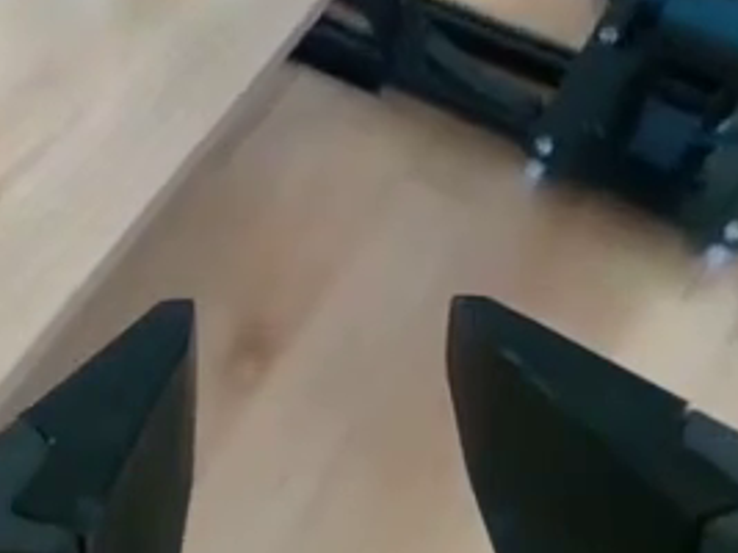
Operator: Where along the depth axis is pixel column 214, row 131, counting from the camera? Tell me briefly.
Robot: Along the camera's viewing axis, pixel column 214, row 131 is 34.3 cm out.
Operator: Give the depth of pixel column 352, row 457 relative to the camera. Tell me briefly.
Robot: The z-distance from the camera to pixel column 352, row 457 is 43.3 cm.
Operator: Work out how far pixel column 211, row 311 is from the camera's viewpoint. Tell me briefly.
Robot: Seen from the camera, pixel column 211, row 311 lies at a depth of 46.6 cm.
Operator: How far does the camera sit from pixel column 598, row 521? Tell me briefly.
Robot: The range from the camera to pixel column 598, row 521 is 7.7 cm.
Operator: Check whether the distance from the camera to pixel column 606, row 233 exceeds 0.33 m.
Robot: yep
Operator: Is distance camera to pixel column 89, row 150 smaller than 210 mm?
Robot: nope
